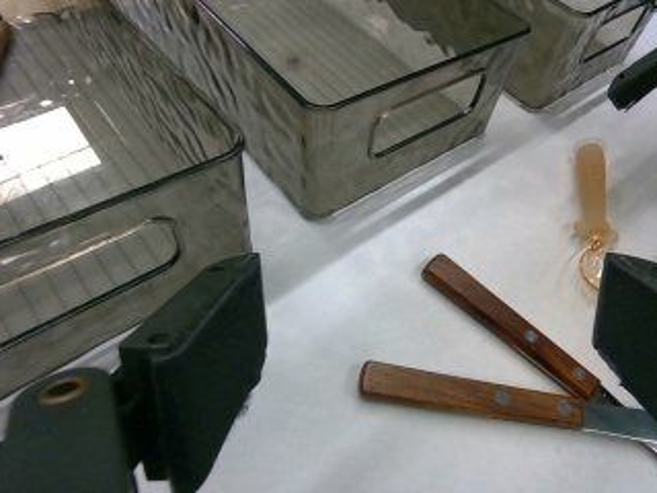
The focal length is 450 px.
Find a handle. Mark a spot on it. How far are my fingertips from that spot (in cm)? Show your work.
Where the fingertips would meet: pixel (436, 272), depth ≈ 11.2 cm
Handle: pixel (454, 282), depth ≈ 22.1 cm
Forward = object depth - fingertip depth = 22.1 - 11.2 = 10.9 cm
Right of the fingertips ≈ 1.9 cm
Down from the fingertips ≈ 1.1 cm
Distance = √(forward² + right² + down²) = √(10.9² + 1.9² + 1.1²) = 11.1 cm
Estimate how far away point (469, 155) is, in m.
0.292
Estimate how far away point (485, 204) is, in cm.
26.9
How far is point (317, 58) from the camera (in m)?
0.324
